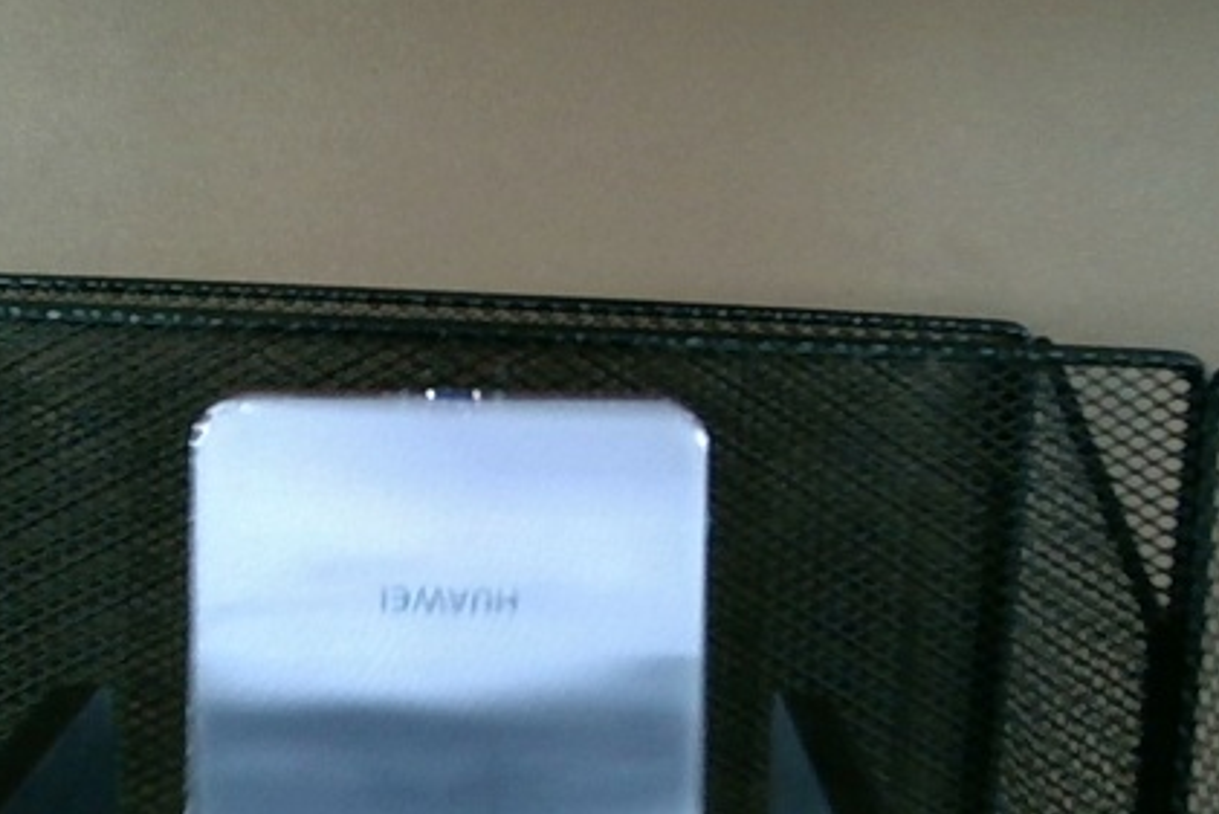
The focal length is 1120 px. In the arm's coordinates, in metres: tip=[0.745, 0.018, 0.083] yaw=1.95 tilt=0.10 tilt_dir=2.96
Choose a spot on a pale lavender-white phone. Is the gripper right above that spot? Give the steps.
Pale lavender-white phone: pixel (450, 690)
Going straight down, the gripper lands at: (451, 719)
Error right in the image ≈ 0.000 m
Error up in the image ≈ 0.009 m
Image right, in the arm's axes = (cos(yaw), sin(yaw)) = (cos(1.95), sin(1.95)) = (-0.370, 0.929)
Image up, in the arm's axes = (-sin(yaw), cos(yaw)) = (-0.929, -0.370)
Move = error right · image right + error up · image up = 0.000 · (-0.370, 0.929) + 0.009 · (-0.929, -0.370) = (-0.008, -0.003) m
Target = tip + move = (0.745, 0.018) + (-0.008, -0.003) = (0.737, 0.015) m
Length of the move = √((-0.008)² + (-0.003)²) = 0.009 m
Lined up (within 0.02 m)? 0.009 < 0.02, so yes
